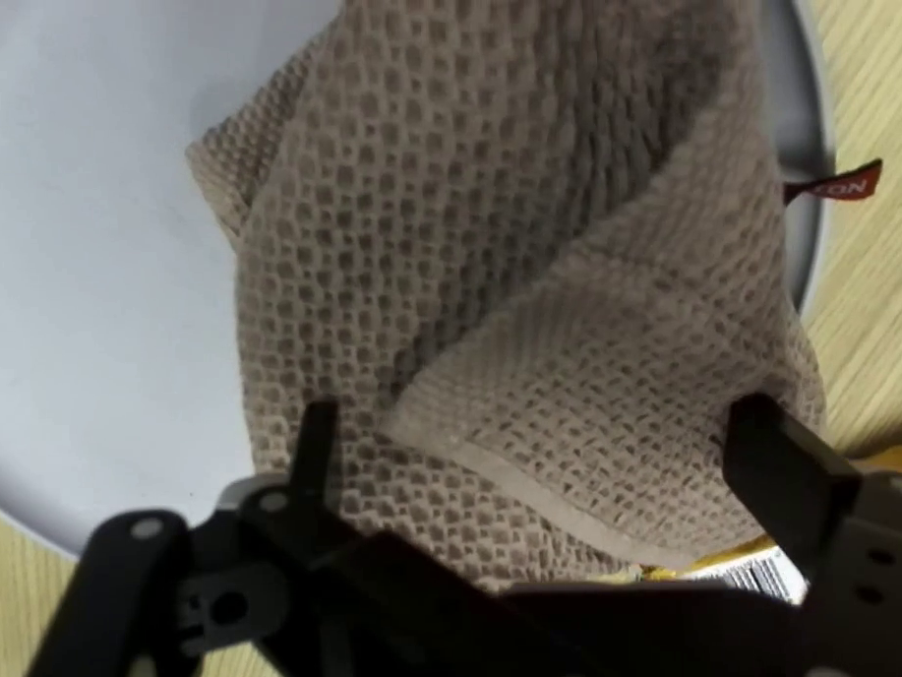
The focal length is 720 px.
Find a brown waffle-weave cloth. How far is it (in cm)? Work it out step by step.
Position in the image: (491, 180)
Edges: (238, 328), (782, 240)
Apparent span = sqrt((782 - 238)^2 + (328 - 240)^2) = 551 px
Actual span ≈ 11.1 cm
Depth = focal length * actual span / apparent span = 720 * 11.1 / 551 = 14.5 cm
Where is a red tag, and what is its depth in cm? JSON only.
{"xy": [853, 185], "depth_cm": 18.3}
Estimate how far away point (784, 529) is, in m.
0.133
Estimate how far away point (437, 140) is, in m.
0.132
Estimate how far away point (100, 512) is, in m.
0.245
